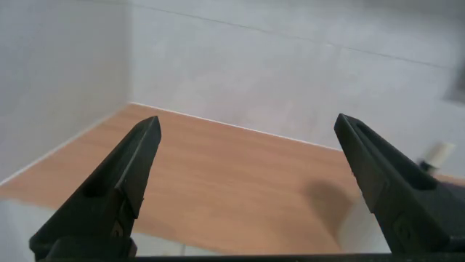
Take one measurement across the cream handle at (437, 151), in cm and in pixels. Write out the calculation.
Actual span ≈ 7.2 cm
Edge pixels: (432, 147), (446, 159)
Apparent span = √((446 − 432)² + (159 − 147)²) = 18 px
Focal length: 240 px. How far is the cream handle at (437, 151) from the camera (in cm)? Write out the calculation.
Distance = focal length × actual span / apparent span = 240 × 7.2 / 18 = 96.0 cm
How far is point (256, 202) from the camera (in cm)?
65.6
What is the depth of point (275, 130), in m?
0.996
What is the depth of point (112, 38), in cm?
81.1
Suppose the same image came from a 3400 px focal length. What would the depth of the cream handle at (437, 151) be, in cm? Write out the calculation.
Distance = focal length × actual span / apparent span = 3400 × 7.2 / 18 = 1360.0 cm
